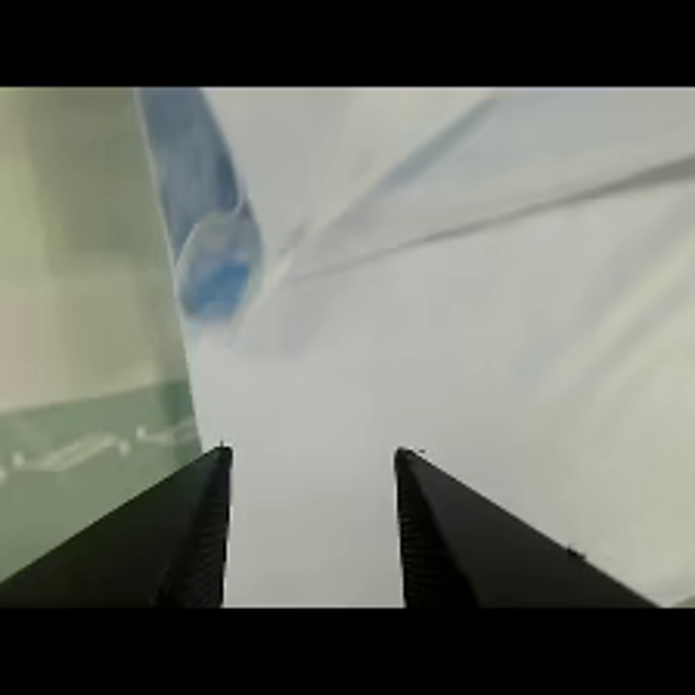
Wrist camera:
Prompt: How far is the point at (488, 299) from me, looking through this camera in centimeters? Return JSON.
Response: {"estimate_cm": 27.1}

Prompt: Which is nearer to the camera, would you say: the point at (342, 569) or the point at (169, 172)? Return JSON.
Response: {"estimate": "point at (169, 172)"}

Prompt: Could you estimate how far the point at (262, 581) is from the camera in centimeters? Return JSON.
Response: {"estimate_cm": 28.0}

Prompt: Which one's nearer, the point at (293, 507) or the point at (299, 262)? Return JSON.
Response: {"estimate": "point at (299, 262)"}

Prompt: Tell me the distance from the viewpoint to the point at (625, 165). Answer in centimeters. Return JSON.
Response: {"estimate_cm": 27.4}

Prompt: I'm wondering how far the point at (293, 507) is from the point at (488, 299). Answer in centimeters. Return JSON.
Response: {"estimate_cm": 10.4}

